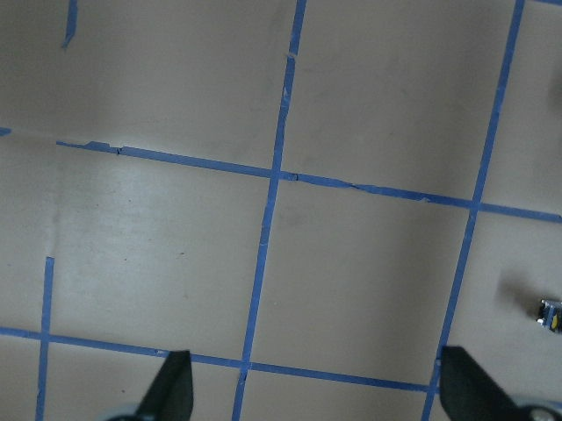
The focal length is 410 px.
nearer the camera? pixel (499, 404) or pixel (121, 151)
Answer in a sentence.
The closer one is pixel (499, 404).
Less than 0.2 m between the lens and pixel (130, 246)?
No
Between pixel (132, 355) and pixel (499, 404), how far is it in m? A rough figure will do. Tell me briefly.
roughly 0.48 m
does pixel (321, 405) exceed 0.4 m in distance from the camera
Yes
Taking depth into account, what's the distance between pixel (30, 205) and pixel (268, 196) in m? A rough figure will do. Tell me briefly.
approx 0.28 m
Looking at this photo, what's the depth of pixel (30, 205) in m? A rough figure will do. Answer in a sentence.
Its depth is about 0.47 m.
